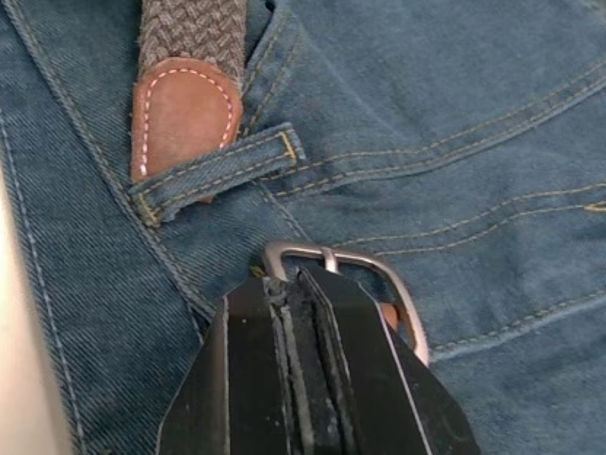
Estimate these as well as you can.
- What distance is the point at (5,225) from the camera at in meters? Round it. Tell me briefly.
- Roughly 0.13 metres from the viewpoint.
- Which is closest to the camera between the point at (500,289) and the buckle at pixel (375,264)? Tell me briefly.
- Should be the buckle at pixel (375,264).
- Distance to the point at (118,107) exceeds distance to the point at (229,339) by how much in meters? Round it. Tell me briefly.
- I'd say 0.08 metres.
- At what distance from the camera does the point at (347,394) appear in meters? Round it. Tell me briefly.
- I'd estimate 0.06 metres.
- depth from camera for the point at (429,196)
Answer in meters. Round it. Tell me briefly.
- The depth is 0.19 metres.
